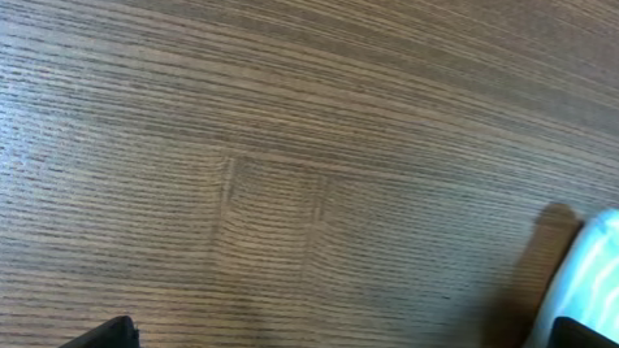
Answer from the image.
How far from the camera would you say point [304, 56] is?
About 16.8 cm
How far from the camera would you say point [199, 238] is?
About 15.7 cm
Which sits further from the lens, point [405, 277] or point [22, 13]?
Point [405, 277]
What's the distance from my viewpoint to point [593, 310]?
About 18.9 cm
